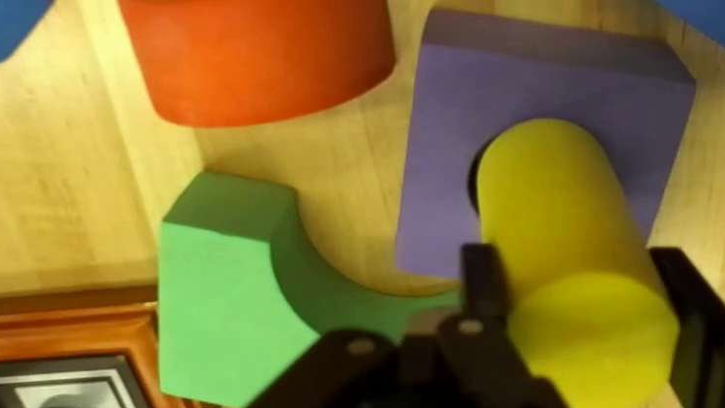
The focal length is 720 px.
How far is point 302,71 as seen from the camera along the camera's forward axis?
204mm

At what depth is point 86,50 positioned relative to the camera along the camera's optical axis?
0.253 metres

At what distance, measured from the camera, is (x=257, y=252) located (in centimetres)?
23.4

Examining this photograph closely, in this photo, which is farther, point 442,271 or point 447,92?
point 442,271

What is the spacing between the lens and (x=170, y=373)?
26.7cm

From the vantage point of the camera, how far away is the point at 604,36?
21.4 cm

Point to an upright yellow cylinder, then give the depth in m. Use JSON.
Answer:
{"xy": [557, 204], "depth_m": 0.158}

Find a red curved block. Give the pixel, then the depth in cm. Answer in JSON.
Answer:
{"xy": [262, 45], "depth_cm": 19.9}

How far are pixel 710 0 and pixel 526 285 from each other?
0.309 ft

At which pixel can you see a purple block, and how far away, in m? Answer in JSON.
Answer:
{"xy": [449, 124], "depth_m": 0.203}

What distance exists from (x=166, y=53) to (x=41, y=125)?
8.7 cm

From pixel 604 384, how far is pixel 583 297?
0.068 ft

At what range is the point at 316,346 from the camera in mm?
119

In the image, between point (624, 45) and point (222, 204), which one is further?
point (222, 204)

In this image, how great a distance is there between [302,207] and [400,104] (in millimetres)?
56

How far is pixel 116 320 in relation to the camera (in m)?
0.291

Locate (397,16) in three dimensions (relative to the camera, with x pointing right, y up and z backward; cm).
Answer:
(1.1, 5.9, -22.8)

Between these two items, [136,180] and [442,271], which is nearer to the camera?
[442,271]

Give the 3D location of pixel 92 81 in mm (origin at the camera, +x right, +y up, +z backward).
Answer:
(-91, 42, -258)

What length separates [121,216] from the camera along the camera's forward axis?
0.285m
